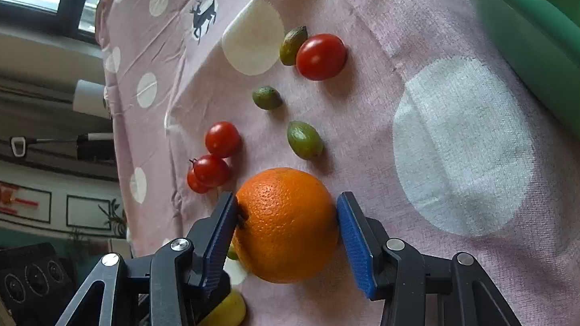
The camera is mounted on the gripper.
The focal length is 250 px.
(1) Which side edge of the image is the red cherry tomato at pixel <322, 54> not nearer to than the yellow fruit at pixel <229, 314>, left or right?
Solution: left
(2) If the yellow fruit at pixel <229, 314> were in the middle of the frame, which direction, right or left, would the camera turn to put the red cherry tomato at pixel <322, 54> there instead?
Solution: right
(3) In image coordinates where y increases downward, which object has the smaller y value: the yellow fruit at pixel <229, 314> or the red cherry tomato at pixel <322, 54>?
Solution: the red cherry tomato
